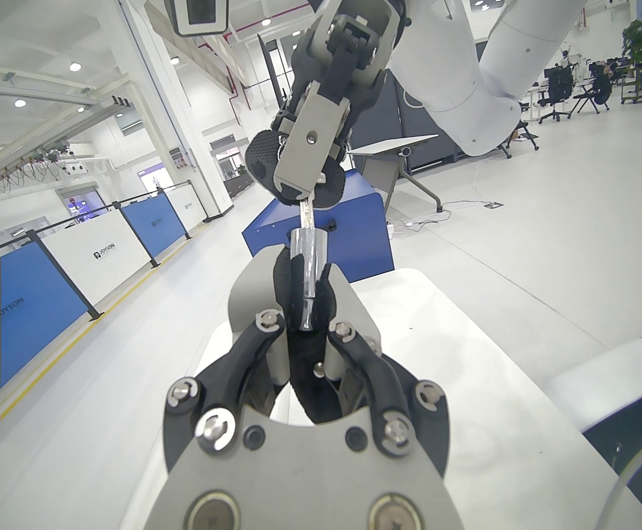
Determine whether pixel (142, 245) is located at a distance greater than 2 metres from the camera.
yes
Out of pixel (531, 161) and pixel (172, 175), which one is the farther away?
pixel (172, 175)
Quick one: how much further out is pixel (291, 14) than pixel (308, 287) (metres)? Leave out the unit.
4.97
Nearer to camera: pixel (220, 94), or pixel (191, 421)?
pixel (191, 421)
